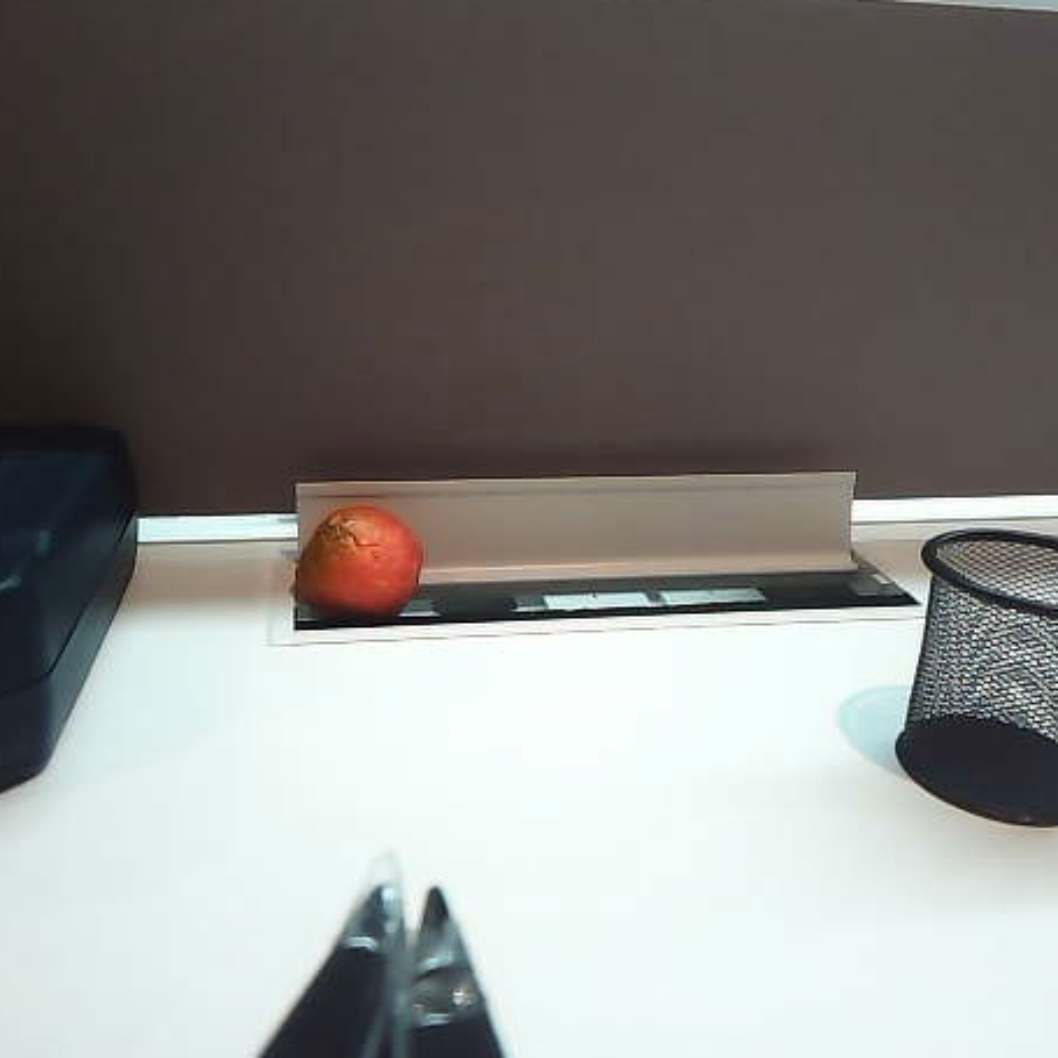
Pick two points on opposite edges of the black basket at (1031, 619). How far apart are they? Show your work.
Real span ≈ 12.7 cm
Opposite edges: (993, 816), (1049, 538)
Span in the image = √((1049 − 993)² + (816 − 538)²) = 284 px
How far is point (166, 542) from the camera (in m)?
0.692
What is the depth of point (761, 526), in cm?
70.3
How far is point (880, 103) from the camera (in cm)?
65.1
